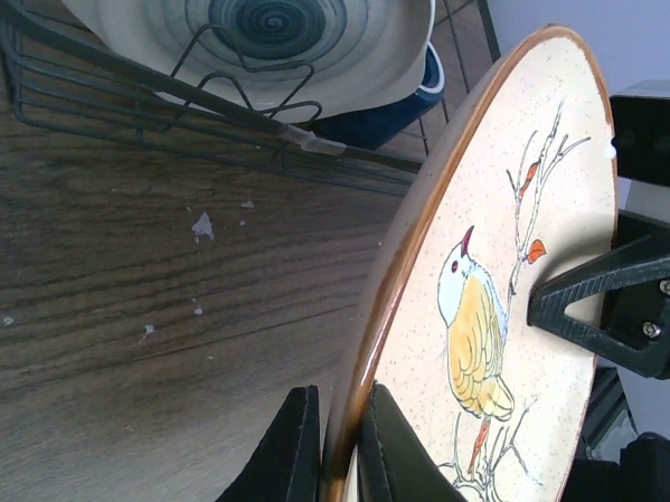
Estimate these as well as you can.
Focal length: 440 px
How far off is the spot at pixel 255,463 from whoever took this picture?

about 61 millimeters

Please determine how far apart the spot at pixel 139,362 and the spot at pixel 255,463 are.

about 216 millimeters

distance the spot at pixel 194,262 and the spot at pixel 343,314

about 133 millimeters

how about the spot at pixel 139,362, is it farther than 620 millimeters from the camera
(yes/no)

no

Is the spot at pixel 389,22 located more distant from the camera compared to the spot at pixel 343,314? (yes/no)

no

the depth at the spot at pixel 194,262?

about 288 millimeters

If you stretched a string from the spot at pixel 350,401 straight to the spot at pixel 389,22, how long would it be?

about 252 millimeters

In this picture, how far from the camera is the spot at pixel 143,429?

about 241 millimeters

